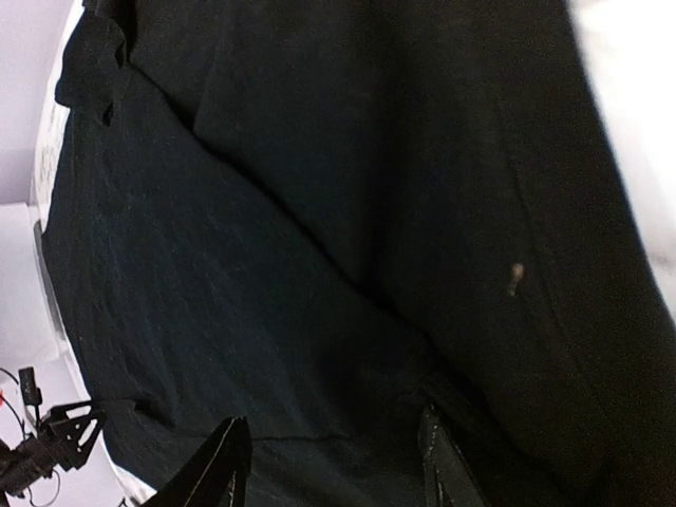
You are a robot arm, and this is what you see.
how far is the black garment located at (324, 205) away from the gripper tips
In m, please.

~0.068 m

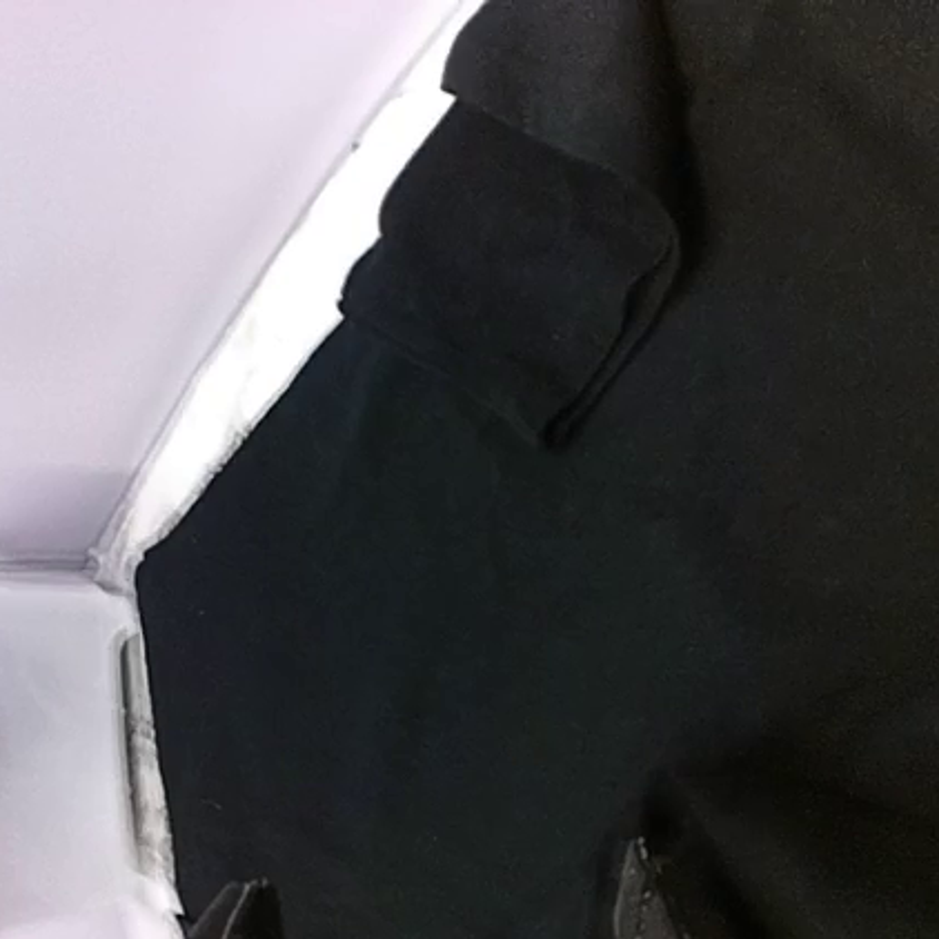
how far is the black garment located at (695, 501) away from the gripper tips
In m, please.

~0.103 m

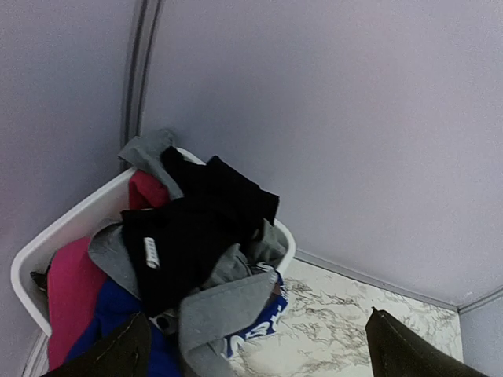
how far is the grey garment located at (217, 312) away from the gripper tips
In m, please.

~0.130 m

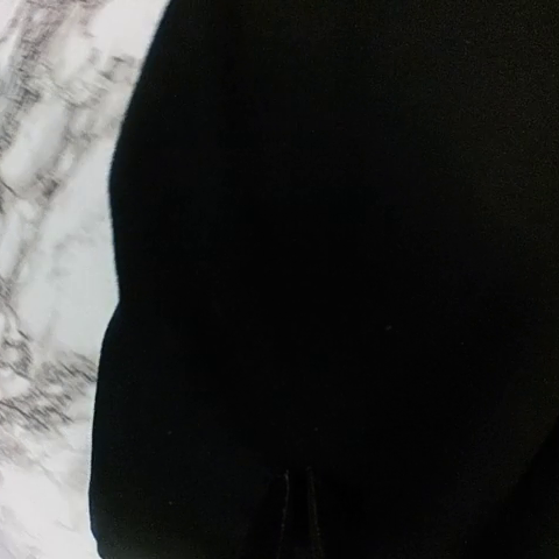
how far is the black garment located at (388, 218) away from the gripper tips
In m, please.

~0.071 m

